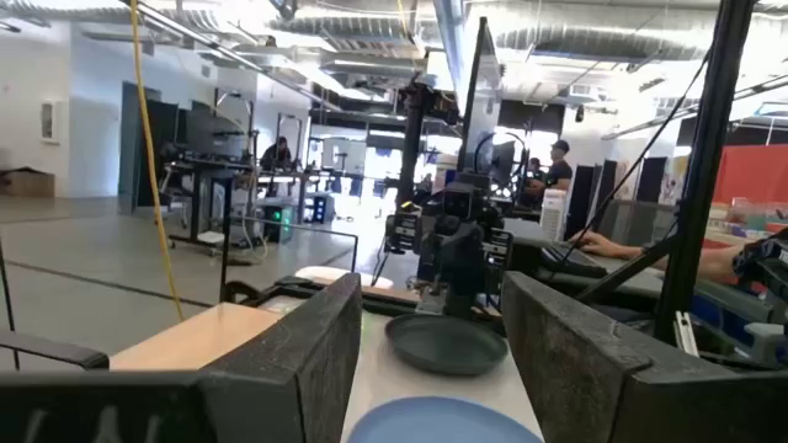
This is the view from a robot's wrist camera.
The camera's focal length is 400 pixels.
From the end effector fingertips to the blue plate located at (420,419) it is 37.5 centimeters.
